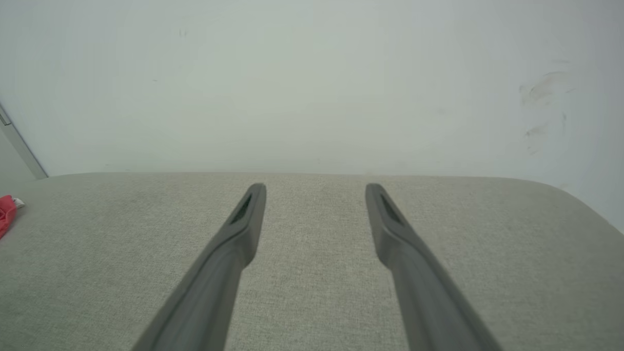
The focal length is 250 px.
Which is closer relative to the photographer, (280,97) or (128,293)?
(128,293)

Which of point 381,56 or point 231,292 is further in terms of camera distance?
point 381,56

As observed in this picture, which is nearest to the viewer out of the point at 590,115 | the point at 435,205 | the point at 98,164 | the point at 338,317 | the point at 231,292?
the point at 231,292

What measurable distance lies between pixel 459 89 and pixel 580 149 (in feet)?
1.049

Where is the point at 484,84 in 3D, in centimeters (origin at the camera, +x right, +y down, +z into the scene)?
(34.8, -18.5, 50.0)

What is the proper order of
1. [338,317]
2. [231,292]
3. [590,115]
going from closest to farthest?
[231,292] → [338,317] → [590,115]

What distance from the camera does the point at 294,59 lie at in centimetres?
52.6

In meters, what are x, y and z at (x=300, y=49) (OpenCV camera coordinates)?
(-0.024, -0.260, 0.516)

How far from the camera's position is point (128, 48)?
55.9 cm

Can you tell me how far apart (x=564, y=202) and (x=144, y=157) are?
92.8cm

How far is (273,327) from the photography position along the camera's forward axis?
0.216 metres

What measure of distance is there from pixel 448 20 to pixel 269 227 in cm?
48.8

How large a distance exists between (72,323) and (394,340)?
0.983ft

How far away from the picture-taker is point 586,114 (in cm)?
49.6

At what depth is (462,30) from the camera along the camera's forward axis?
0.462 metres

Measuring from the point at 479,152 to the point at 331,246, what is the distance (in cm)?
47.4

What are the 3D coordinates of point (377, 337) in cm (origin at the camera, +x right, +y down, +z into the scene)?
(5.5, 13.5, 20.6)

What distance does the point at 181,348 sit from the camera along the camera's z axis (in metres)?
0.054

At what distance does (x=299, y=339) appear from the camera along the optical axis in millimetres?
207

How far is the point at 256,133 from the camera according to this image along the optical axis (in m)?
0.620

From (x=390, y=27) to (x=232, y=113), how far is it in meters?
0.386

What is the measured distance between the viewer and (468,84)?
19.87 inches
